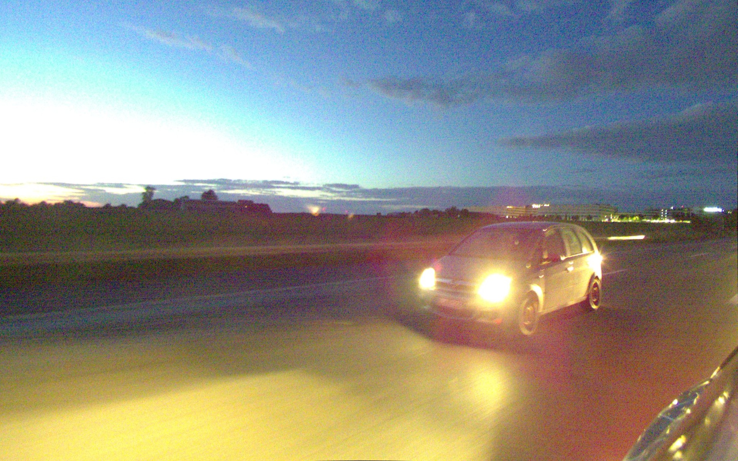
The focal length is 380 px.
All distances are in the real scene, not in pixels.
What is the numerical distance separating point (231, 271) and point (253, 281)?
255cm

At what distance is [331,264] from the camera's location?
15233 mm

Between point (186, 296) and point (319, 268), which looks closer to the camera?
point (186, 296)

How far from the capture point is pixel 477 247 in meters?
6.95

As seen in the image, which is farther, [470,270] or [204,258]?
[204,258]

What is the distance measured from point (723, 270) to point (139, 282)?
19406 millimetres

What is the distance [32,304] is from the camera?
286 inches

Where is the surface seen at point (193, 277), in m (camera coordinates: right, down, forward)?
(-5.00, 1.44, 11.20)

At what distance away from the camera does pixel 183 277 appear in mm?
11037

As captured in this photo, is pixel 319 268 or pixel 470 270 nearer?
pixel 470 270

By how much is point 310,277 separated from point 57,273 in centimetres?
659

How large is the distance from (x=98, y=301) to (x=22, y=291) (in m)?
2.59

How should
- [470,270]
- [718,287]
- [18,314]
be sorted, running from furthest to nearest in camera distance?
[718,287]
[18,314]
[470,270]

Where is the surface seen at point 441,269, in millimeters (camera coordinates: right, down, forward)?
(1277, 689, 6271)

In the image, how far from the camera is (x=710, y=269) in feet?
46.3

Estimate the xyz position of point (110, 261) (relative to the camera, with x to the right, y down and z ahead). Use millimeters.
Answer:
(-7183, 960, 10804)

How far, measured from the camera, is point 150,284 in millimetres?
9804

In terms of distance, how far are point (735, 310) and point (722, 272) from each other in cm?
808

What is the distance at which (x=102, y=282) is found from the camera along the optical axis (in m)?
9.91

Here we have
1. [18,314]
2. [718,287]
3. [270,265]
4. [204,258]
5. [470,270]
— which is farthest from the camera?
[270,265]

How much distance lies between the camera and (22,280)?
9.46 metres

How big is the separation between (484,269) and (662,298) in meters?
5.39

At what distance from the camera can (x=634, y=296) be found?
27.5 ft
